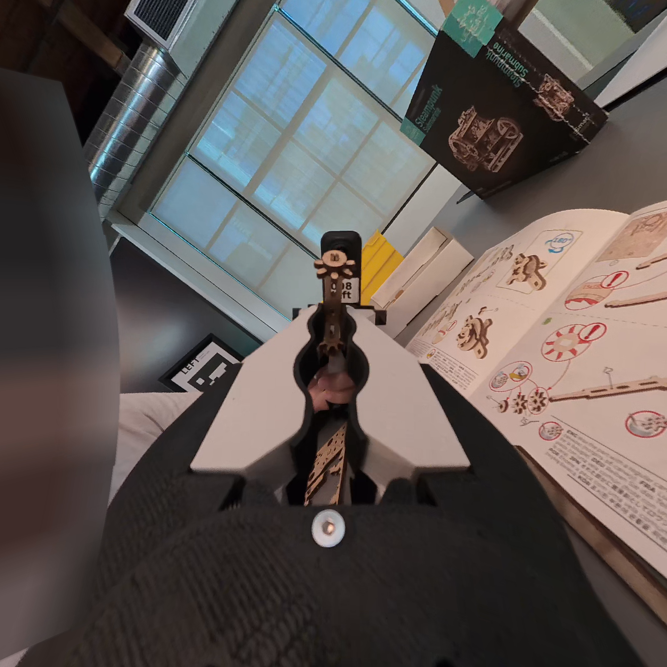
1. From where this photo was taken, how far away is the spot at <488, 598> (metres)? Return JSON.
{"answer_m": 0.042}
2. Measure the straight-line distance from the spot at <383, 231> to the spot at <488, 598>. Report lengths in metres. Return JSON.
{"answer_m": 3.129}
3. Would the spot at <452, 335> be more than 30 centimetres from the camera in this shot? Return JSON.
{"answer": false}
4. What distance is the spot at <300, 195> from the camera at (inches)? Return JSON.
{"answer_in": 114.1}
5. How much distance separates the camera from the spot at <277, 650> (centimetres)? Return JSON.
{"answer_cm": 3.8}
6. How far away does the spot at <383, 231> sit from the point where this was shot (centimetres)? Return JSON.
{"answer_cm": 292.6}
